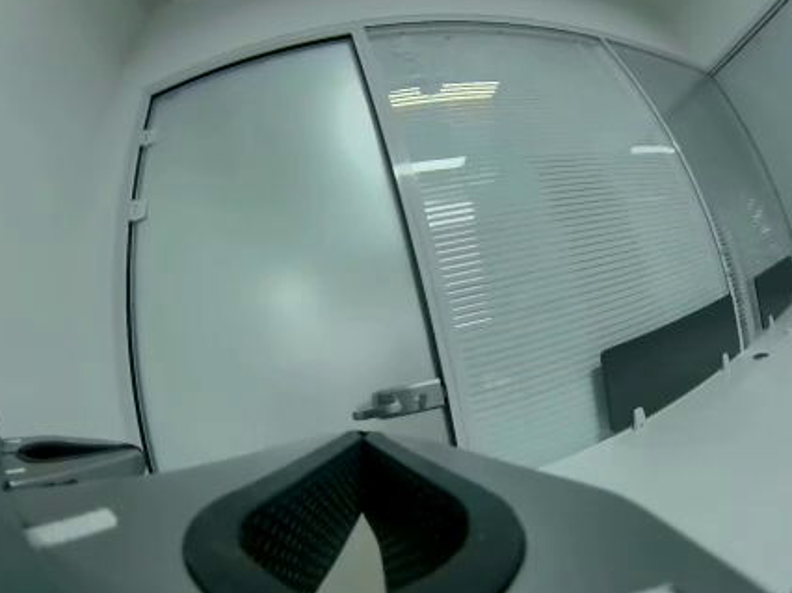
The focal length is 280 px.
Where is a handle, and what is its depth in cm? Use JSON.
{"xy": [406, 400], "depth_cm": 64.0}
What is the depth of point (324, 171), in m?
0.77
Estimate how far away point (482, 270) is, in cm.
69.0
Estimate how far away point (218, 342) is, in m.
0.69
